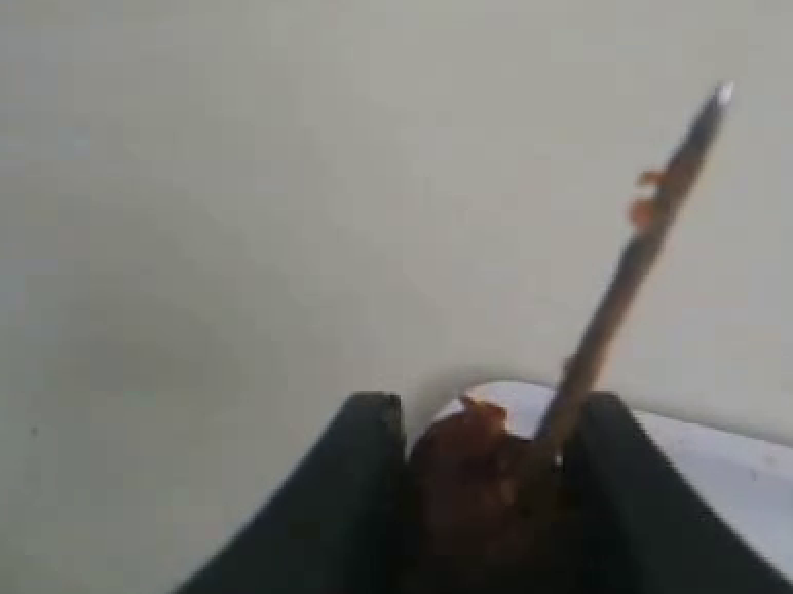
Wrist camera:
From the tips of the fingers, how far is it to the top date seen at (473, 543) (cm)? Round it. roughly 2 centimetres
